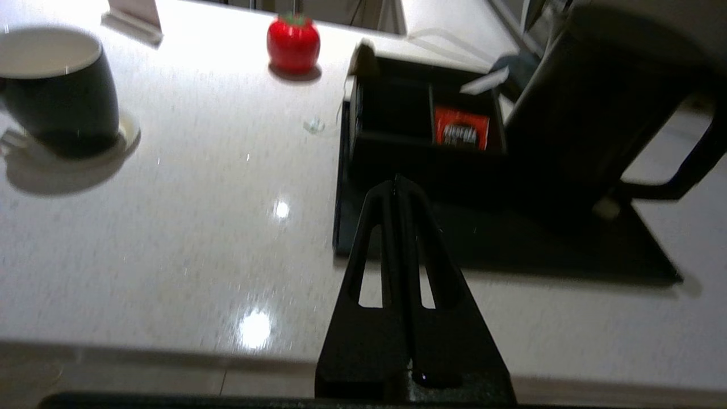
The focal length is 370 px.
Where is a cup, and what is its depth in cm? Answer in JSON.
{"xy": [54, 91], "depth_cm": 29.6}
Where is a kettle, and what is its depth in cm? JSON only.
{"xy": [602, 102], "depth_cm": 31.8}
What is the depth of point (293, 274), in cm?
31.4
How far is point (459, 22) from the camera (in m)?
0.77
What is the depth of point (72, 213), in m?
0.32
